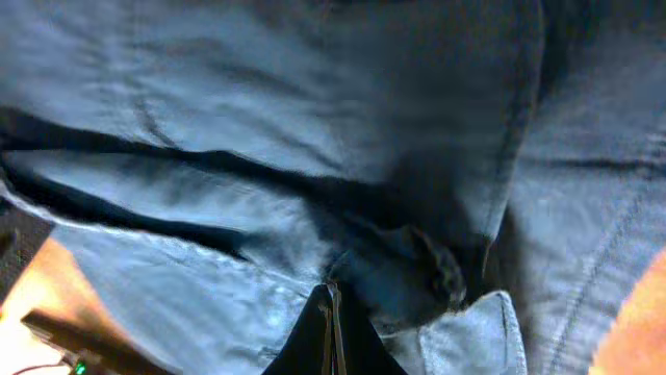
The point at column 82, row 181 is at a depth of 177 millimetres.
Between the point at column 110, row 108 and the point at column 636, row 198, the nearer to the camera turns out to be the point at column 636, row 198.
The point at column 235, row 159 appears at a camera distance of 141 millimetres.
The photo places the point at column 17, row 26 at a depth of 156 millimetres.
The z-distance from the camera to the point at column 614, row 208 is 94 millimetres.
Taking depth into account, the point at column 297, row 176 and the point at column 82, row 181 are 127 millimetres apart.
The depth at the point at column 297, row 176 is 131 millimetres.
